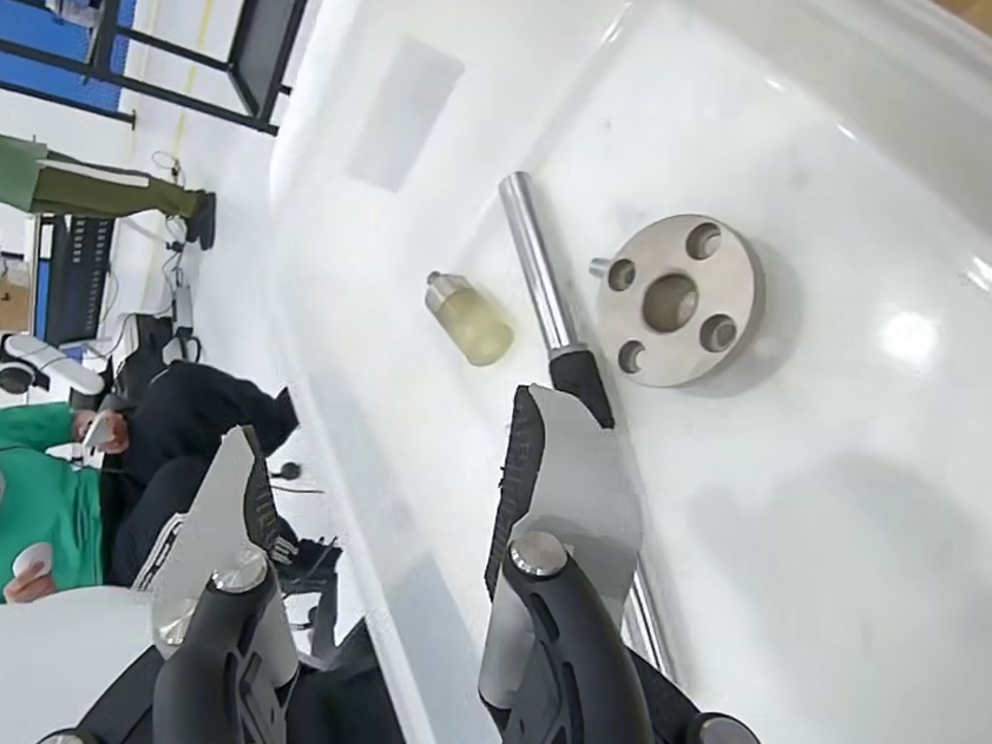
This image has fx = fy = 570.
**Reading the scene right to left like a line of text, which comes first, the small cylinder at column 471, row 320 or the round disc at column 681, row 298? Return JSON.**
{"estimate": "the round disc"}

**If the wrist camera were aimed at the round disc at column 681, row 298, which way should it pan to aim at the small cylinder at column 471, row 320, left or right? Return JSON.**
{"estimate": "left"}

